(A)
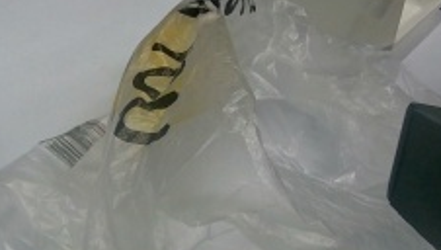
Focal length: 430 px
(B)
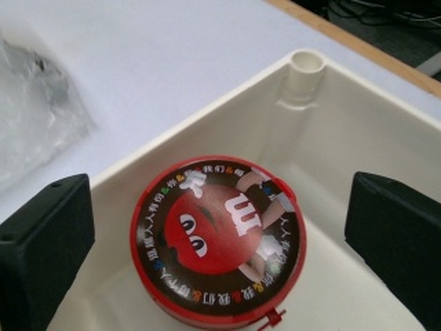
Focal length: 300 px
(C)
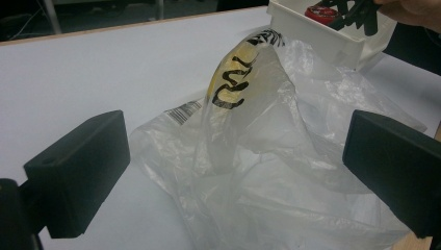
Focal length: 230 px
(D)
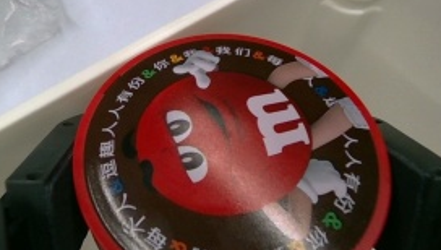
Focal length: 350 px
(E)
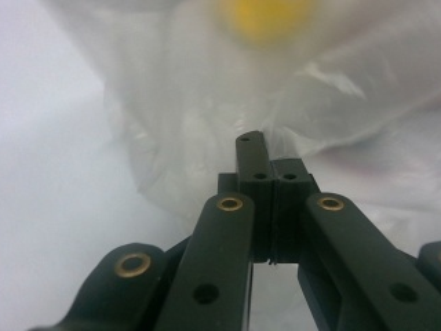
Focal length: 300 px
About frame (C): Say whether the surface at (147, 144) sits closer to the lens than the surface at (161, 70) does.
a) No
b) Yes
b)
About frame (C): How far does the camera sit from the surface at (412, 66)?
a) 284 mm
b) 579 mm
b)
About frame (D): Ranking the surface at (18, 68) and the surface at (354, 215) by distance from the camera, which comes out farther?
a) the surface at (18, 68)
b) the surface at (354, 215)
a)
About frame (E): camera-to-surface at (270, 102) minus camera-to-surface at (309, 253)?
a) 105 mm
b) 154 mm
a)
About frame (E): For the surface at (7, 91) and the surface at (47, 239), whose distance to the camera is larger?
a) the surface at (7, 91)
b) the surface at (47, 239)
a)
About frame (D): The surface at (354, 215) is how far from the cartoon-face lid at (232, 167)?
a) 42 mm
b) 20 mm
b)
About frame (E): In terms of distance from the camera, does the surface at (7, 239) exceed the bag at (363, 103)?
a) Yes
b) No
b)
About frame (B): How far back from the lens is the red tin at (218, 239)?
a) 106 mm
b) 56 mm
a)
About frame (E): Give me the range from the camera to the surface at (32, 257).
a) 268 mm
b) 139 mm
b)
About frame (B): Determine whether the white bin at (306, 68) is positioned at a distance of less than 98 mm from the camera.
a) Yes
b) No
b)
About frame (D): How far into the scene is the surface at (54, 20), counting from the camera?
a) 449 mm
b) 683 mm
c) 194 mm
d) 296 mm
c)
